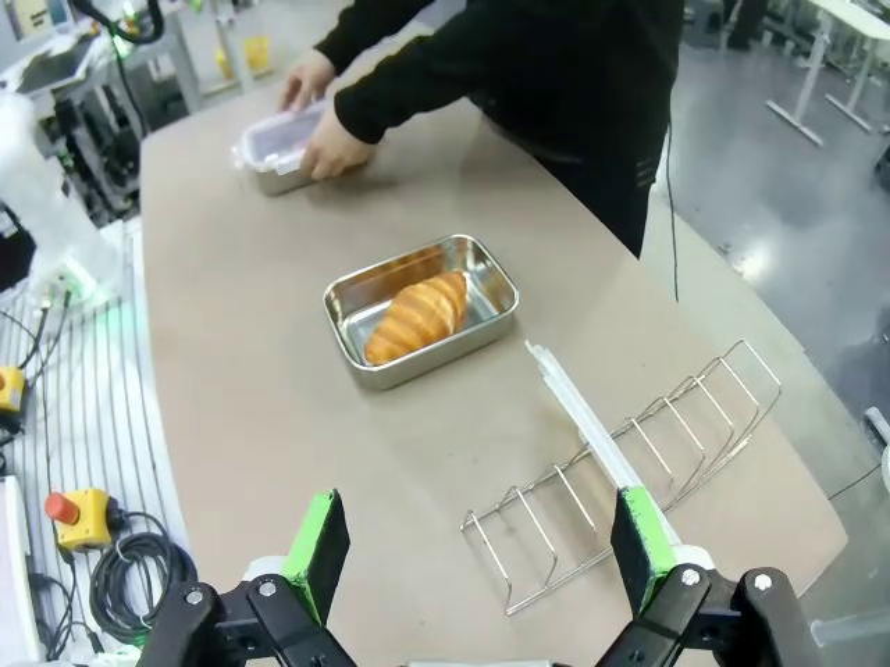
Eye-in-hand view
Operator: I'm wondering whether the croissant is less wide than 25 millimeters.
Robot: Nope.
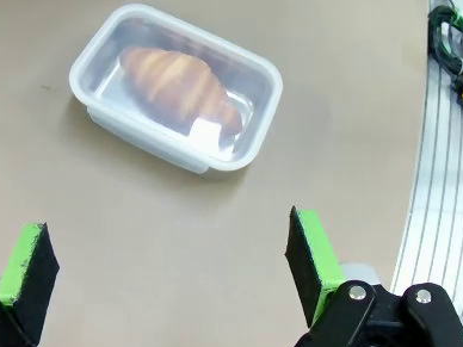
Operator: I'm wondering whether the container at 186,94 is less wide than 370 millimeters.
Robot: Yep.
